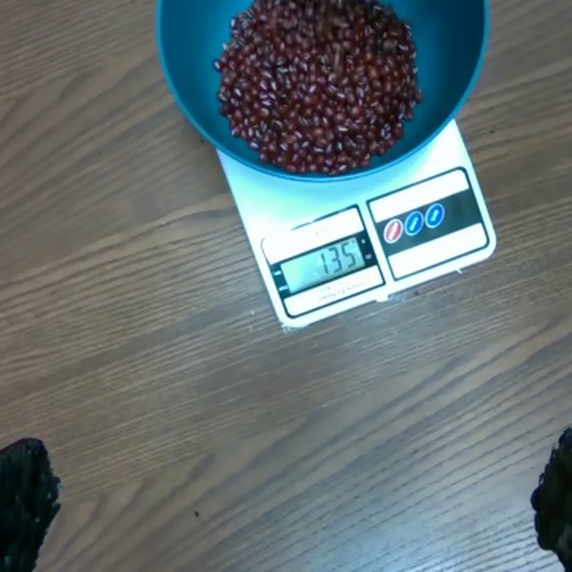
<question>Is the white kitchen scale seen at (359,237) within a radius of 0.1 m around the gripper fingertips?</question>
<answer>no</answer>
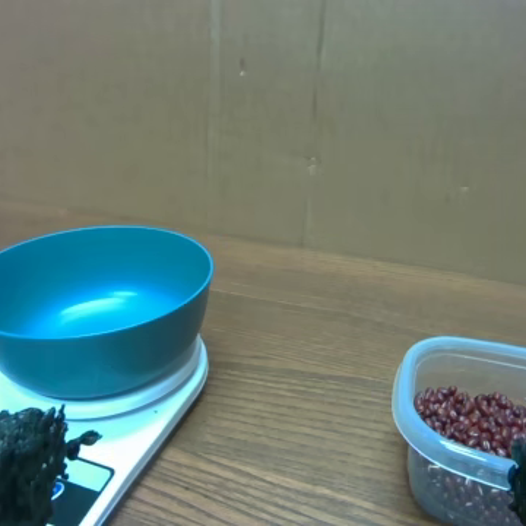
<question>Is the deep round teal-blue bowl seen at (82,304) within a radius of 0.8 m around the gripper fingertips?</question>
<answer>yes</answer>
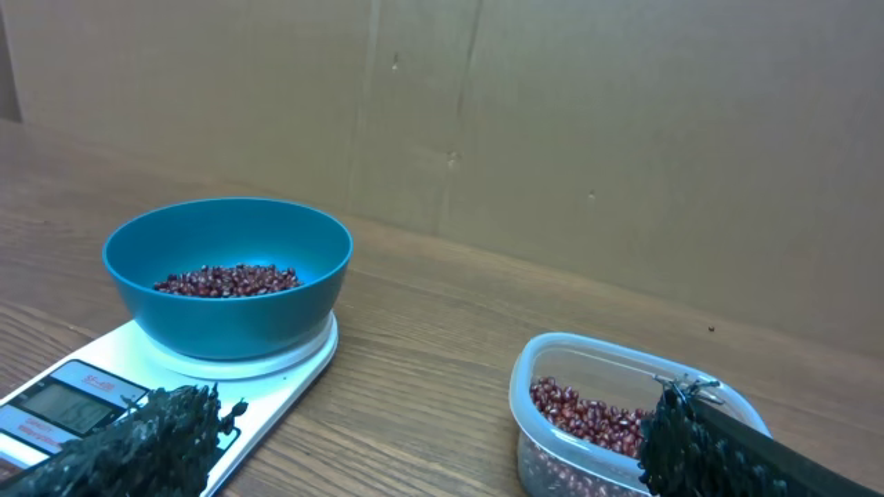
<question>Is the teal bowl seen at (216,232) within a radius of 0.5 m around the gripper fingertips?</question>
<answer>yes</answer>
